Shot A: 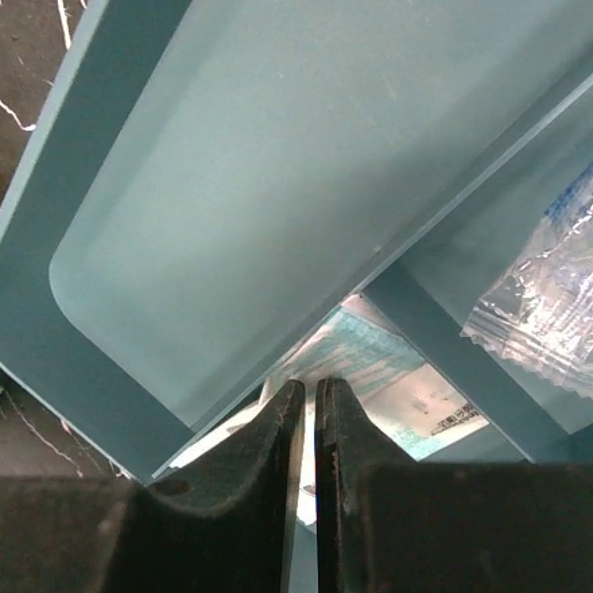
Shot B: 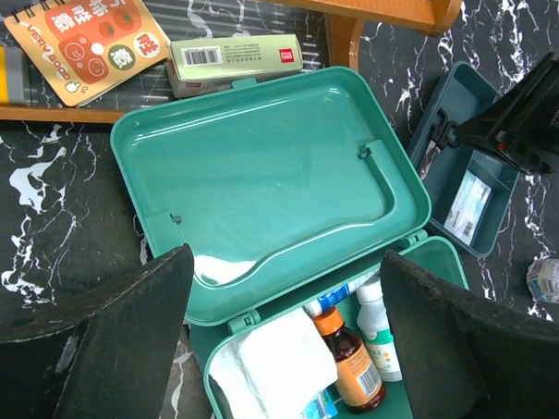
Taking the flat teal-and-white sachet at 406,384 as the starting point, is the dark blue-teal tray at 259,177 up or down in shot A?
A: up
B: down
A
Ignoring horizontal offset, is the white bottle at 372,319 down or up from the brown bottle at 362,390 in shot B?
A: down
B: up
B
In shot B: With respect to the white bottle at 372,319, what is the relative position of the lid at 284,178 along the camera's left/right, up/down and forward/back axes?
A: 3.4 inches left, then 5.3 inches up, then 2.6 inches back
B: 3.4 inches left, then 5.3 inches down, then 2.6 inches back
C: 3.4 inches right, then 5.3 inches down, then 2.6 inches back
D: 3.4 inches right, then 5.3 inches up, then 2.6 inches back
A
